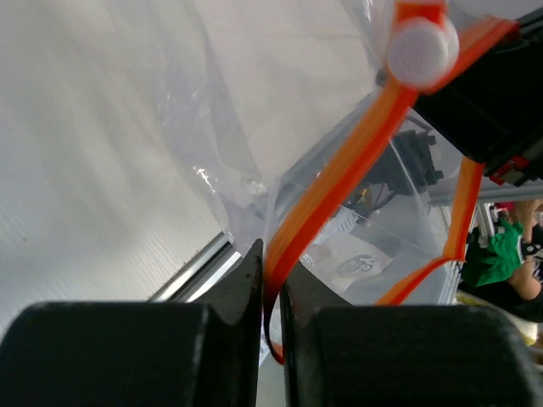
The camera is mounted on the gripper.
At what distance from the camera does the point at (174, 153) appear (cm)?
Approximately 33.0 cm.
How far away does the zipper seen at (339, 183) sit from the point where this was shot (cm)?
Approximately 10.9 cm.
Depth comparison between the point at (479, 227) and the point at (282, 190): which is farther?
The point at (479, 227).
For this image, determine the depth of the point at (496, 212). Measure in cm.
Approximately 126.0 cm.
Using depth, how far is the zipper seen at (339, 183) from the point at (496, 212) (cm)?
Approximately 143.3 cm.
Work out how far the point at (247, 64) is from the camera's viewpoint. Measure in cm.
Approximately 40.9 cm.
